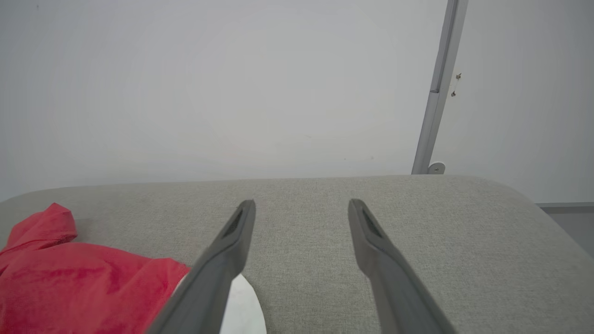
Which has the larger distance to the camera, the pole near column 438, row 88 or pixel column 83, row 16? The pole near column 438, row 88.
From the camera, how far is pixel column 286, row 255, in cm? About 28 cm.
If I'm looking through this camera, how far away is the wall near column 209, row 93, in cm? About 49 cm.
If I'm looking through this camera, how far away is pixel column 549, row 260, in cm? About 24 cm.
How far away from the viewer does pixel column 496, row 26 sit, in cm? About 46 cm.
